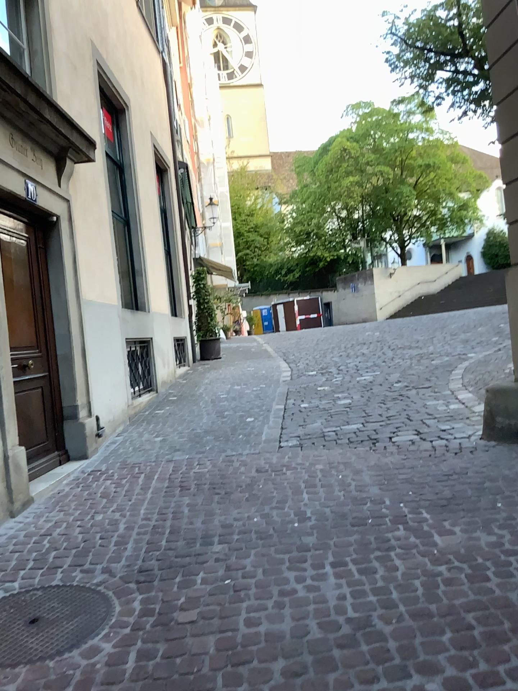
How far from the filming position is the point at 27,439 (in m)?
4.72

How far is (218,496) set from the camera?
4.02 m

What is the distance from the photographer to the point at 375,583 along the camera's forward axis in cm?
261

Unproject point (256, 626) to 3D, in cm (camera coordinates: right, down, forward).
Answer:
(-1, 120, 240)

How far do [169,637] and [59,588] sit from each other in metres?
0.81

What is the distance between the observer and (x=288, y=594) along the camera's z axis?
8.62 ft

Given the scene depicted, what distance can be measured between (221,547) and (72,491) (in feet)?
5.60

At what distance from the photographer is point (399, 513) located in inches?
133

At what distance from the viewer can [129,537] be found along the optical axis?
3.48 metres

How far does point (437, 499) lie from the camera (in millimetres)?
3545

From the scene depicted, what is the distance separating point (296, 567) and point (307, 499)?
0.92 m

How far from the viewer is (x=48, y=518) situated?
386cm

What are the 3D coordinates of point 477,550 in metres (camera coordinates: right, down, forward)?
(1.07, 1.03, 2.79)

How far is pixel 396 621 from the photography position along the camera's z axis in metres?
2.31

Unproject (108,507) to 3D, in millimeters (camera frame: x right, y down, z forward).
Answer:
(-1043, 1179, 4004)
